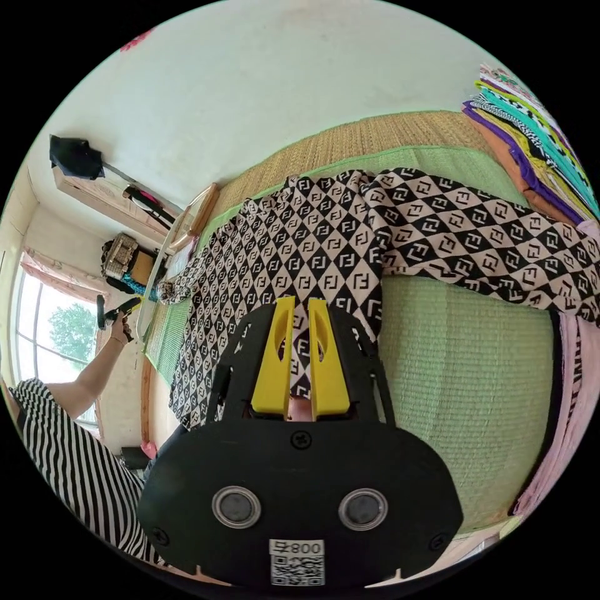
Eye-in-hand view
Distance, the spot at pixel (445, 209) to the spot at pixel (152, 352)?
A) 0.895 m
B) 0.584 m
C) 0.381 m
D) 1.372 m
D
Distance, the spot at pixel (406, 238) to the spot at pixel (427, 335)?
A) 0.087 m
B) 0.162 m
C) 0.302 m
B
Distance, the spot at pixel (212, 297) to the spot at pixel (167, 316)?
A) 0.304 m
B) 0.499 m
B
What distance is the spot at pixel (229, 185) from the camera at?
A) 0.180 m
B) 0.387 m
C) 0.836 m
C
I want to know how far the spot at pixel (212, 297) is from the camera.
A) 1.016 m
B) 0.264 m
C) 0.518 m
C
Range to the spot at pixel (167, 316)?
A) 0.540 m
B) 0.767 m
B
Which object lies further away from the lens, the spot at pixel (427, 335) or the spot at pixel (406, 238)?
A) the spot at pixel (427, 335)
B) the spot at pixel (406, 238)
B
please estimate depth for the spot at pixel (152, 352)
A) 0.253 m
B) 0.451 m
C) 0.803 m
C
